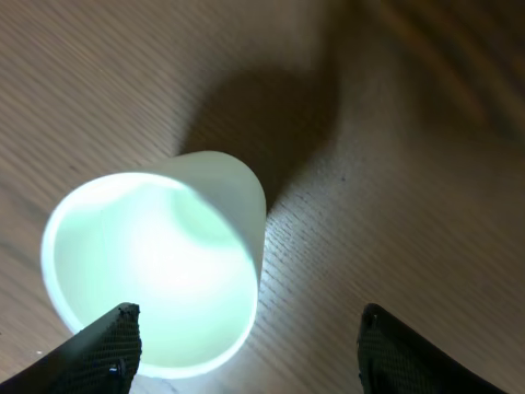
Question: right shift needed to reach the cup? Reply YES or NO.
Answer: NO

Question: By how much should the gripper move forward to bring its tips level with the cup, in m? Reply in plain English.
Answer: Approx. 0.084 metres.

